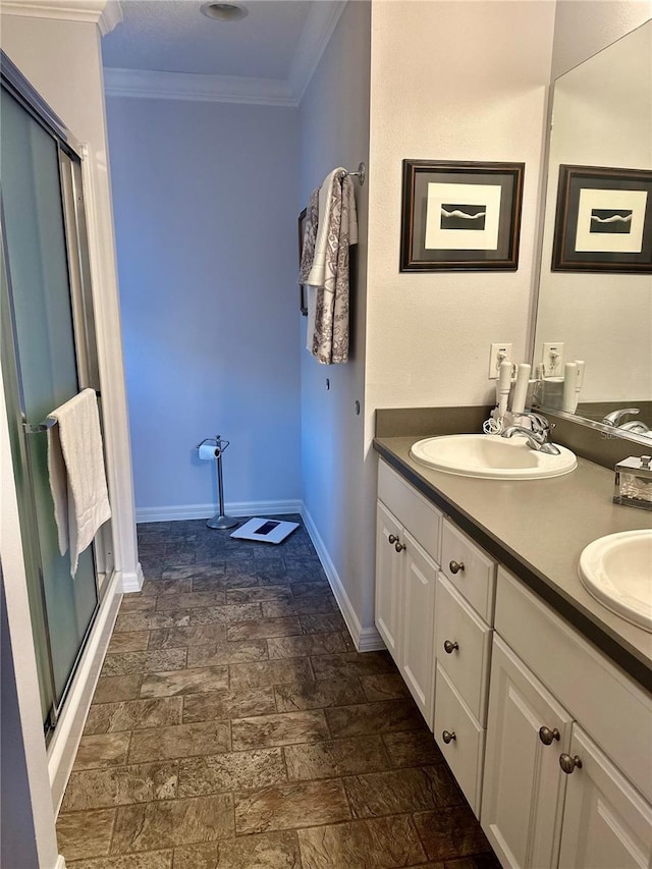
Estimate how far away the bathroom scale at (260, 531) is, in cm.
341.9
